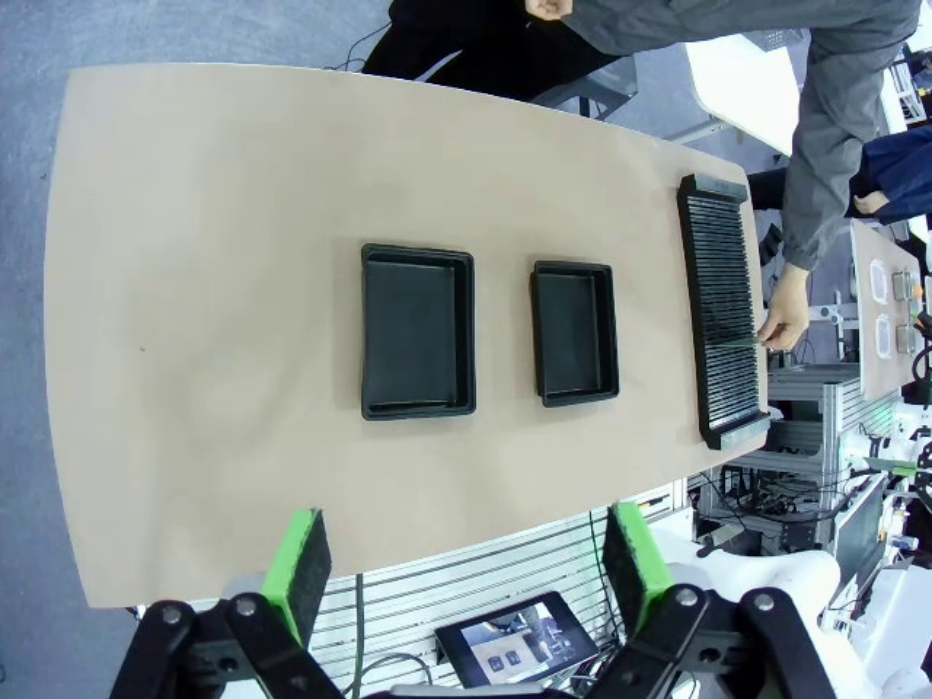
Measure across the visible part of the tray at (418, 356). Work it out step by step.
Actual span ≈ 12.8 cm
Opposite edges: (364, 331), (474, 331)
Apparent span = 474 − 364 = 110 px
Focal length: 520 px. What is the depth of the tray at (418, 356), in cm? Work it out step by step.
Depth = focal length × actual span / apparent span = 520 × 12.8 / 110 = 60.5 cm
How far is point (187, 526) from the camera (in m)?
0.48
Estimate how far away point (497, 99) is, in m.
0.67
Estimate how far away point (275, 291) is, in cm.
53.1
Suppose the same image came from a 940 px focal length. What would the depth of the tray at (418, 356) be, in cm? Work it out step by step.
Depth = focal length × actual span / apparent span = 940 × 12.8 / 110 = 109.4 cm
